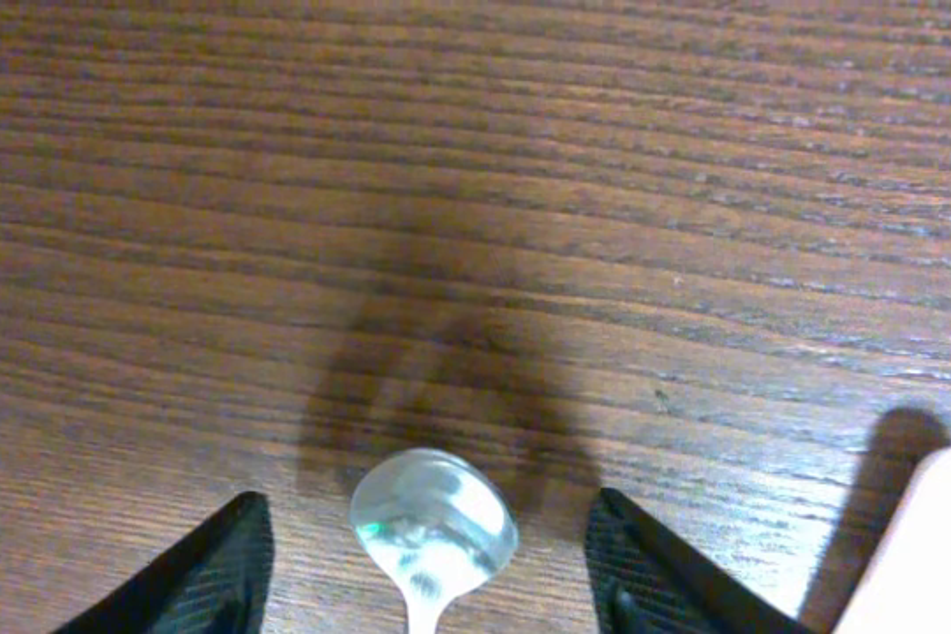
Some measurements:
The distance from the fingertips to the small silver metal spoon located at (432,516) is one centimetre.
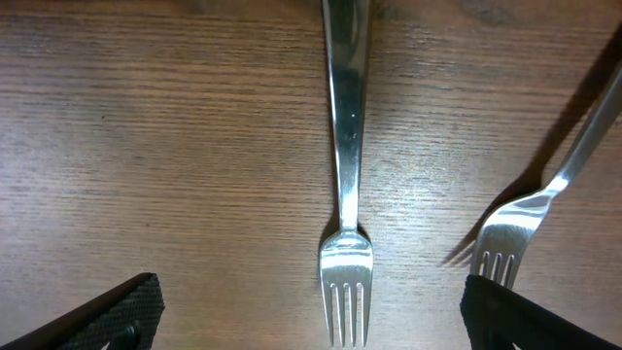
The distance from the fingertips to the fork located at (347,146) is six centimetres.
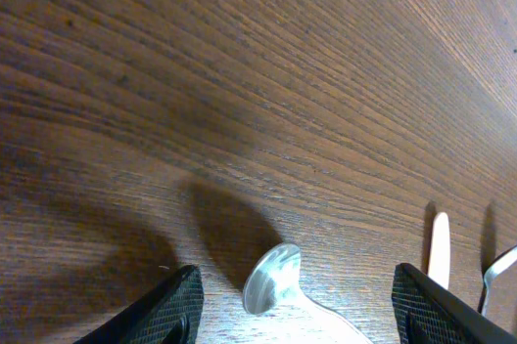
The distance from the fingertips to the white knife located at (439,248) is twelve centimetres.
